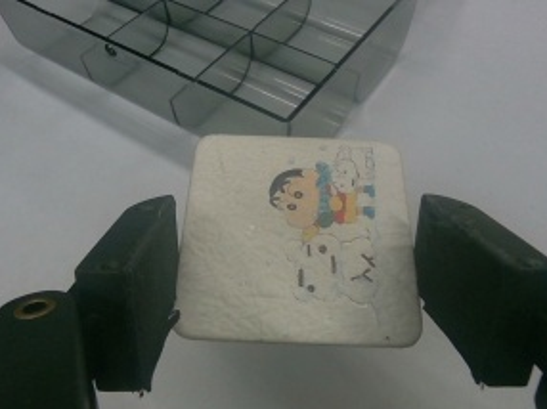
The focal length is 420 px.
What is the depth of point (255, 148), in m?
0.103
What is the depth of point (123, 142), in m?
0.205
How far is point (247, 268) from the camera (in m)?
0.091
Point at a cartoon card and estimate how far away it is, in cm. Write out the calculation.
Pixel: (297, 268)
Opposite edges: (183, 236), (412, 245)
Apparent size = sqrt((412 - 183)^2 + (245 - 236)^2) = 229 px
True size: about 5.2 cm
Distance = focal length * true size / apparent size = 420 * 5.2 / 229 = 9.5 cm
